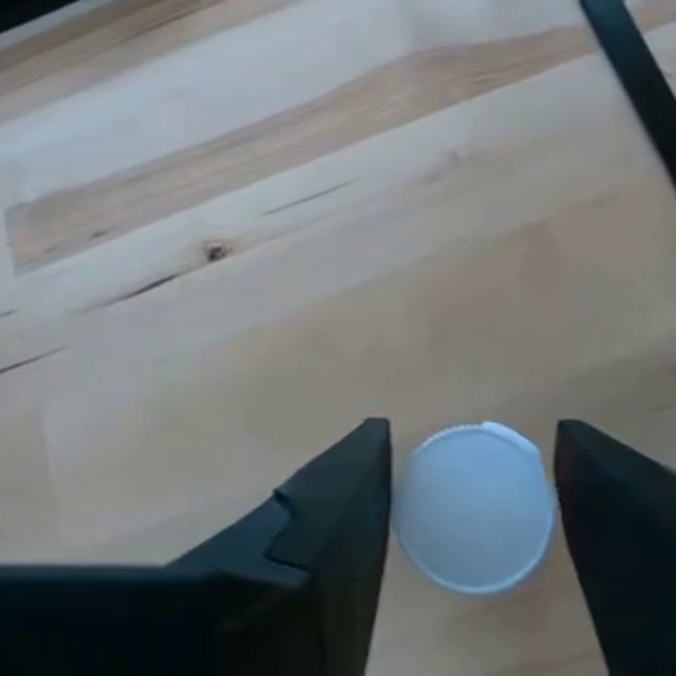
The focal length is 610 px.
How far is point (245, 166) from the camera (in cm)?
18.4
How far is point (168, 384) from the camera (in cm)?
17.0
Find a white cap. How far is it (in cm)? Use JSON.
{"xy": [476, 494], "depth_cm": 9.6}
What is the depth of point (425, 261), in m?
0.169
